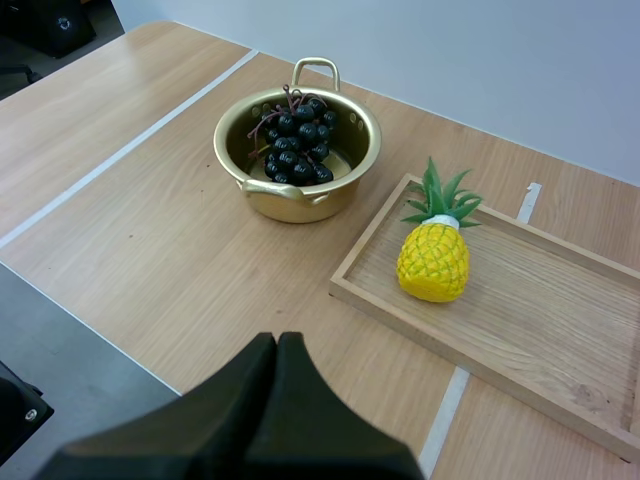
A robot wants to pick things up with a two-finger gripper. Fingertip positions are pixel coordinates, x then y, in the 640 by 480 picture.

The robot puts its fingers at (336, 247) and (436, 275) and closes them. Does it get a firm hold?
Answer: No

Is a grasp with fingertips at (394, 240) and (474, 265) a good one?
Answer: Yes

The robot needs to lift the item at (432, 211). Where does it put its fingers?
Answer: [[386, 227], [474, 251]]

